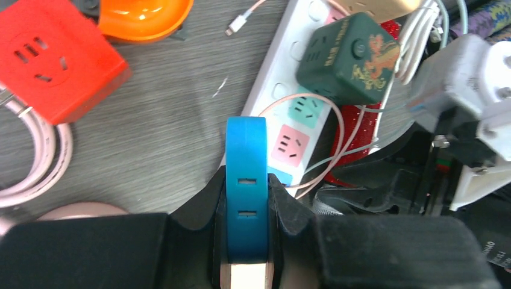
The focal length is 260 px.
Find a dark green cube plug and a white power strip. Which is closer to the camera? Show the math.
Dark green cube plug: pixel (344, 71), depth ≈ 19.3 cm
White power strip: pixel (295, 120), depth ≈ 25.0 cm
Compare the depths: 19.3 < 25.0
Answer: dark green cube plug
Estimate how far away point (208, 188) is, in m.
0.110
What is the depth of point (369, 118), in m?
0.280
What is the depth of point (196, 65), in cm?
23.8
